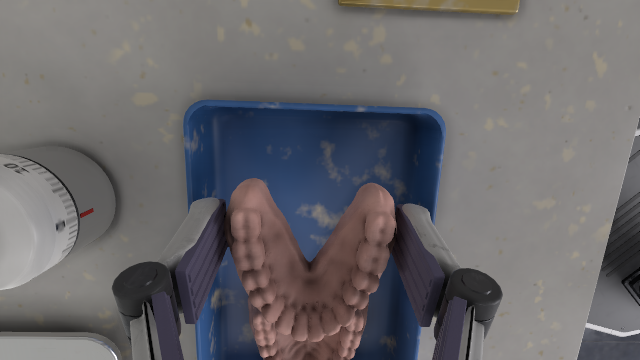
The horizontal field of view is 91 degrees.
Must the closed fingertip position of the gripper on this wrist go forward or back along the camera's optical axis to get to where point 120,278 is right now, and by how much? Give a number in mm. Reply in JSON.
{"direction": "back", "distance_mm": 44}

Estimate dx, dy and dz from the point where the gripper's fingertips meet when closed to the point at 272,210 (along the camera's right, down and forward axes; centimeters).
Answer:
(-1.6, -1.1, -0.4)

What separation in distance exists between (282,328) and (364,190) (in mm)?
64

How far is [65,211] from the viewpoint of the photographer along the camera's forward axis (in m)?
0.152

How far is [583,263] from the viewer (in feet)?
0.708

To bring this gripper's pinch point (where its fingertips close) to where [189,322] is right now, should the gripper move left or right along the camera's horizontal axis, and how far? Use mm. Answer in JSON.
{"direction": "left", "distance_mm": 40}

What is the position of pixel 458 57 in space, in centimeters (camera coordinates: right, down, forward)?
(8.0, -7.1, 18.2)

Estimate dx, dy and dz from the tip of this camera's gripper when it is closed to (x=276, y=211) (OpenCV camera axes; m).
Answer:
(-0.015, -0.010, 0.001)

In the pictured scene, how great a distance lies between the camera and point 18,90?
6.99 inches

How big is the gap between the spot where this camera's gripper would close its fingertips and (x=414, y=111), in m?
0.075

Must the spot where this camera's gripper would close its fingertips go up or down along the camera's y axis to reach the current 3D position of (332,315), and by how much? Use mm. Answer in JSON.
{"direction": "down", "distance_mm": 32}

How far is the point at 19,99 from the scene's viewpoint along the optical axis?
0.179m

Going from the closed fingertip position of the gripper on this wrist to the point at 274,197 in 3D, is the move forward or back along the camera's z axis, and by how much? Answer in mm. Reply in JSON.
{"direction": "forward", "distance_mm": 60}

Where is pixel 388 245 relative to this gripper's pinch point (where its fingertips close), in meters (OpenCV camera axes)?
(0.033, 0.004, -0.001)

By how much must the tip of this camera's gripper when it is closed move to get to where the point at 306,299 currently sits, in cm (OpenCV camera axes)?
(-0.2, 2.8, 0.1)

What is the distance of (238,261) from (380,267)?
0.054 m

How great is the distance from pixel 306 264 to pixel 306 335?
2.9 cm

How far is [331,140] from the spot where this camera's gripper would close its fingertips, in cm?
7.2

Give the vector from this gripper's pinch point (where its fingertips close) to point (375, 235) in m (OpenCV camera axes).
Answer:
(0.025, -0.002, -0.015)

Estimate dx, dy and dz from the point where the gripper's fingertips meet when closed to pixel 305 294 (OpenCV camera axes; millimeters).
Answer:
(-2, 26, 2)
